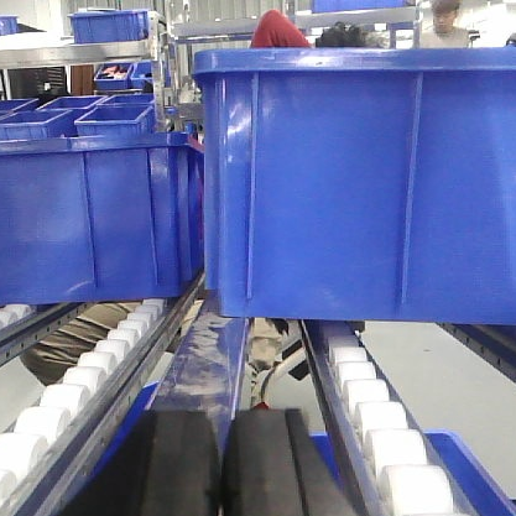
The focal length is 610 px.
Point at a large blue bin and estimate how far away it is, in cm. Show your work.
Position in the image: (407, 184)
Edges: (408, 51), (408, 318)
Size in the image = 318 - 51 = 267 px
True size: about 17.3 cm
Depth = focal length * true size / size in the image = 610 * 17.3 / 267 = 39.5 cm
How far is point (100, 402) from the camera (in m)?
0.373
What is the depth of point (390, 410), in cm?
31.6
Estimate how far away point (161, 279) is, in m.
0.638
